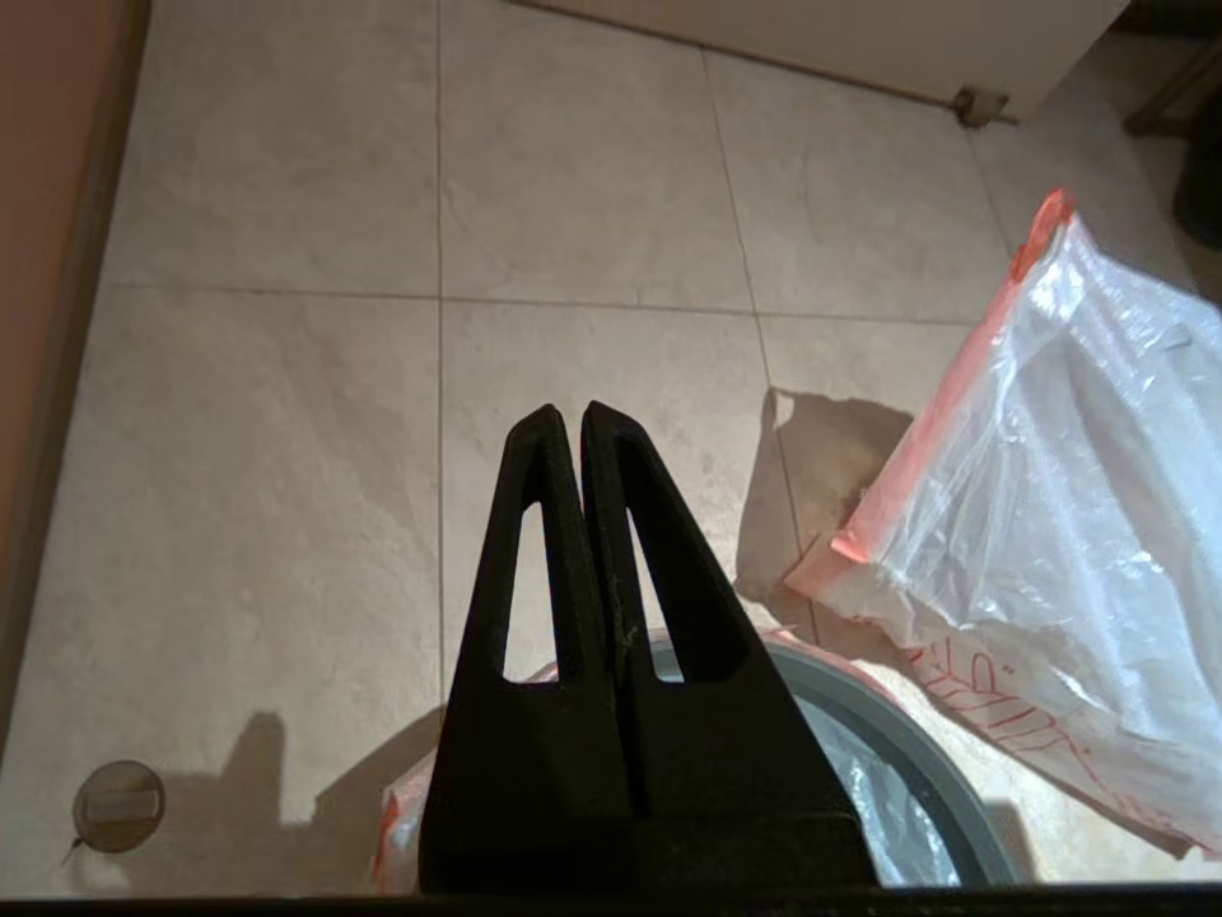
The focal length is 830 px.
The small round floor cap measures 2.5 inches across.
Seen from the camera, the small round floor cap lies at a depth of 22.7 inches.
